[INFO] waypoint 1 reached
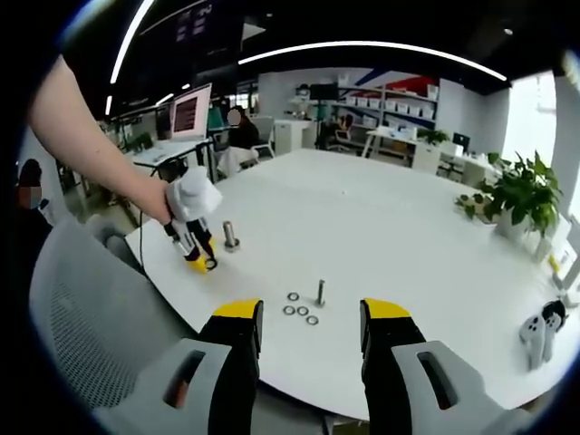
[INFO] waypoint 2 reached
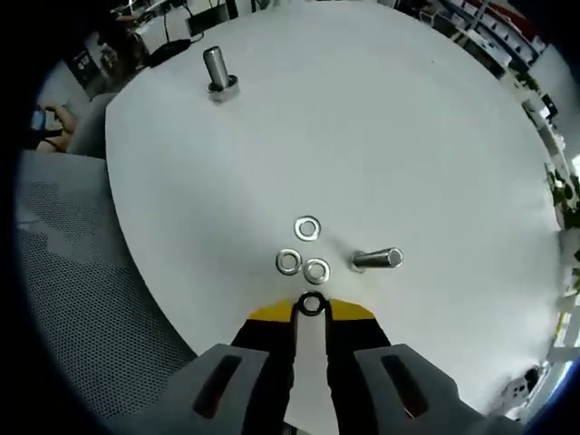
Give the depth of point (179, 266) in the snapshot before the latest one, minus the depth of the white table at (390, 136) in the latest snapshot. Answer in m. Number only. 0.175
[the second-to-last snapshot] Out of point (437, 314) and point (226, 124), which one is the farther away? point (226, 124)
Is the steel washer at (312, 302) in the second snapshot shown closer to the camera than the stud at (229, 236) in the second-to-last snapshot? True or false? true
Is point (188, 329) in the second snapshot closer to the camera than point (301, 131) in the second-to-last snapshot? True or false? true
